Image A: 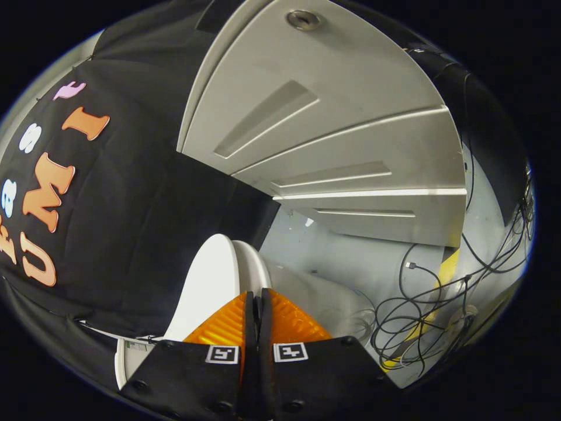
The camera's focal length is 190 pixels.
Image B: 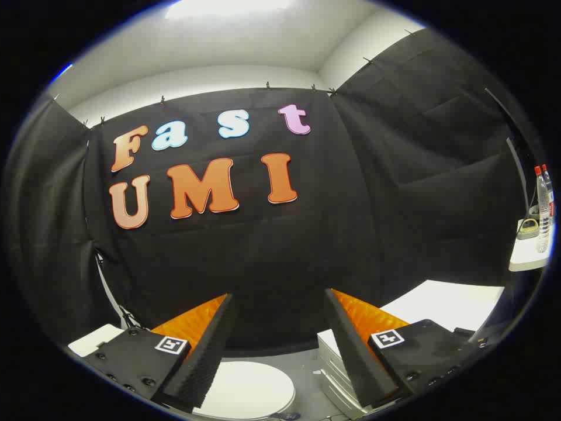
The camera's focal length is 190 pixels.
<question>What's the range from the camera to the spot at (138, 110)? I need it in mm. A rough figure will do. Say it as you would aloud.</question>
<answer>nine hundred sixty-eight millimetres</answer>
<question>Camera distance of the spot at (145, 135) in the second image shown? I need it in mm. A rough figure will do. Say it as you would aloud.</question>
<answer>nine hundred sixty-four millimetres</answer>
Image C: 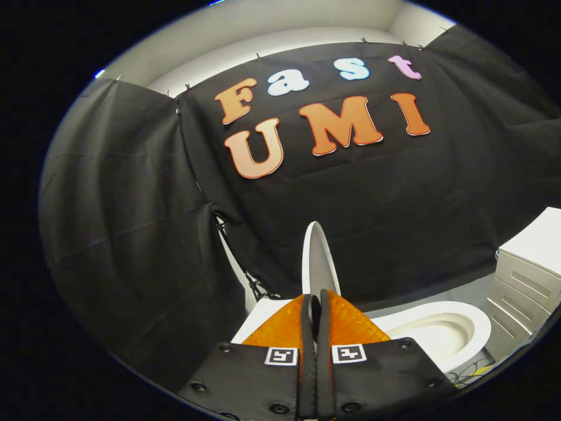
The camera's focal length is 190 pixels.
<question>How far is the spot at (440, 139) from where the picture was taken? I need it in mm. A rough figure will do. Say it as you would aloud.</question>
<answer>seven hundred forty-seven millimetres</answer>
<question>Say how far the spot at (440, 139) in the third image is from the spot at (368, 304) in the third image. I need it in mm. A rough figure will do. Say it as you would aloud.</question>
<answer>one thousand three hundred seventy-seven millimetres</answer>
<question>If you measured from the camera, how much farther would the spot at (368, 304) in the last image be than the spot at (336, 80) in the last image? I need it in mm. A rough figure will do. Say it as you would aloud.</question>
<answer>two hundred seventy-four millimetres</answer>
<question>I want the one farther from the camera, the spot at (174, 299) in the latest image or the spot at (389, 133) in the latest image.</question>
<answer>the spot at (389, 133) in the latest image</answer>
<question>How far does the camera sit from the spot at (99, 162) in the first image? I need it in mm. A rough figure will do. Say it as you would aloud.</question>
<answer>four hundred ninety-one millimetres</answer>
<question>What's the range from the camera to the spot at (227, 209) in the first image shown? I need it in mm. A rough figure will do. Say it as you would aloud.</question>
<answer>eight hundred seventy-nine millimetres</answer>
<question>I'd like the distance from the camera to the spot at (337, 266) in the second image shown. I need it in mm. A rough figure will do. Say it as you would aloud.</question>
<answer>one thousand seventy-one millimetres</answer>
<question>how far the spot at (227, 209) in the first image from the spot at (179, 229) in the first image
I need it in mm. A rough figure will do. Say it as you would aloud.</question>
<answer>two hundred fifty-three millimetres</answer>
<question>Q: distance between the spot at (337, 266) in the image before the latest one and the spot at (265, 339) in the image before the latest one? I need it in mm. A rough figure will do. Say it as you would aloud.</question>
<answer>seven hundred sixty-one millimetres</answer>
